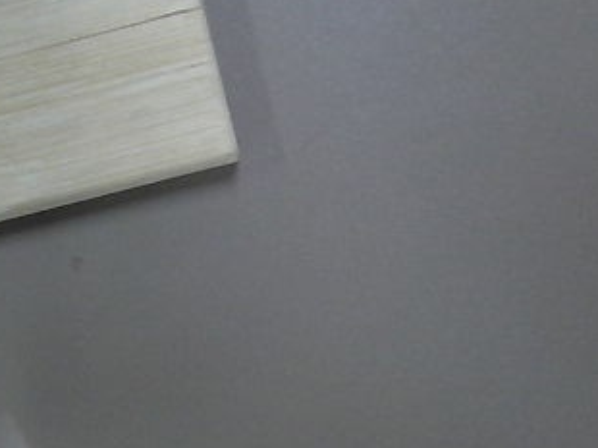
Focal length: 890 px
estimated depth of the spot at (240, 132) (centimeters)	39
range to the spot at (388, 309) (centimeters)	39
viewer distance to the spot at (517, 296) (centimeters)	39
the spot at (404, 423) to the spot at (390, 348) straight line (centimeters)	3
estimated depth of the spot at (390, 348) (centimeters)	39
dist the spot at (517, 296) to the spot at (80, 215) (centimeters)	19
